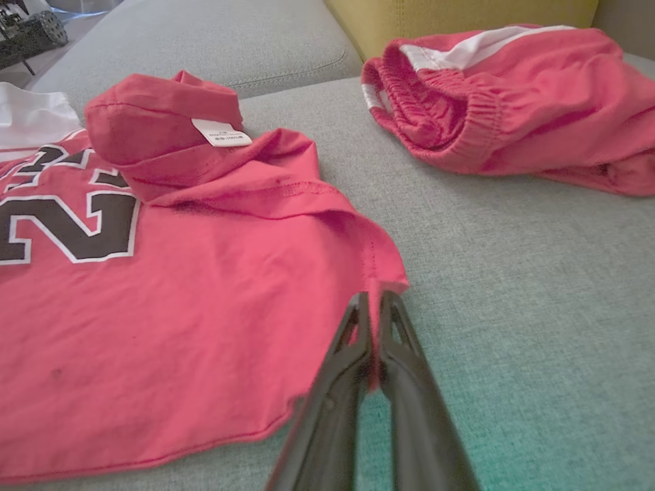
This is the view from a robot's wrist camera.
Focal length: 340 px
I'd like to know which is nearer the camera: the spot at 112,241 or the spot at 295,345.
The spot at 295,345
Need the farther of the spot at 427,118 and the spot at 144,323 from the camera.
The spot at 427,118
Distance of the white label seen at 220,134 from the lens?
202 millimeters
Who's farther from the camera here, the spot at 119,248 or the spot at 213,380?
The spot at 119,248
What's the camera's distance to the spot at 109,146?
185 millimeters
